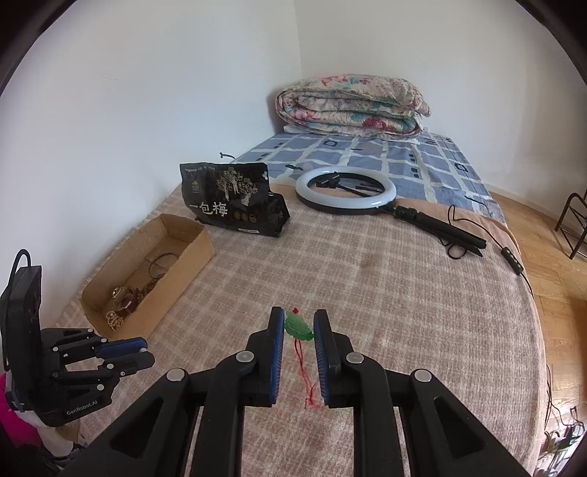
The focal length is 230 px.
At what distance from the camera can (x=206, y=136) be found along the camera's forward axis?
69.6cm

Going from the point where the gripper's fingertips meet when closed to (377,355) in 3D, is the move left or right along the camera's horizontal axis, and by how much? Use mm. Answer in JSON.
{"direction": "right", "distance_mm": 101}

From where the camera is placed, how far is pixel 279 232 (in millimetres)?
439

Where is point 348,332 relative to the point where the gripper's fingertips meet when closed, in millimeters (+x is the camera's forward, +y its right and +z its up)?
(149, 68, -65)

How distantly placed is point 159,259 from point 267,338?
41.8 cm

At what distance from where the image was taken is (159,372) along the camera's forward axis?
0.814ft

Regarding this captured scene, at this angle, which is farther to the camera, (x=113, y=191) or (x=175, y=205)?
(x=175, y=205)

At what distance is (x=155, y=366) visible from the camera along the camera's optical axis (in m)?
0.26

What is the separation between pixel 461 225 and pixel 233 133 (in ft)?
2.88

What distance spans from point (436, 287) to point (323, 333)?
1.003 ft

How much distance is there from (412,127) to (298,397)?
1.11 metres

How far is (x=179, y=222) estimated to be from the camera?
16.23 inches

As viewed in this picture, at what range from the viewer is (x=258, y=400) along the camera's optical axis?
62mm

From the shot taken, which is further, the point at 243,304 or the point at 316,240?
the point at 316,240

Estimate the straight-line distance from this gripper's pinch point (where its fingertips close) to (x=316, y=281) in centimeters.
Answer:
21.7

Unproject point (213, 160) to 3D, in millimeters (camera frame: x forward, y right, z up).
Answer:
(770, -313, 361)

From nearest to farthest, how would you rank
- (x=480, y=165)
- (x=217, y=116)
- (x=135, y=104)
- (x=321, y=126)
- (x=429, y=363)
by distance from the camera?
(x=429, y=363) → (x=135, y=104) → (x=217, y=116) → (x=321, y=126) → (x=480, y=165)

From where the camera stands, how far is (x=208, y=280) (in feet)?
1.20

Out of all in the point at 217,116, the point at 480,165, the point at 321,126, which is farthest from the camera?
the point at 480,165

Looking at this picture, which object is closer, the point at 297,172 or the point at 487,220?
the point at 487,220

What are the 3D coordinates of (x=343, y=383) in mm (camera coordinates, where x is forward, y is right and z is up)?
(67, 17, -44)

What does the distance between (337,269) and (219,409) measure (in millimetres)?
323

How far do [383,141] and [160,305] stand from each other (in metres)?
1.06

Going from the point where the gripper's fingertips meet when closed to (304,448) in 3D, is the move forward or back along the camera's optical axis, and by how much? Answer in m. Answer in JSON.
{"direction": "forward", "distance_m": 0.048}

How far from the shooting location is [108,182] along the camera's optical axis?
0.41 meters

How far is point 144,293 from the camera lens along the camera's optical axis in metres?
0.33

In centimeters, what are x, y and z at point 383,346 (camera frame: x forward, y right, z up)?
(25.6, 11.3, -11.7)
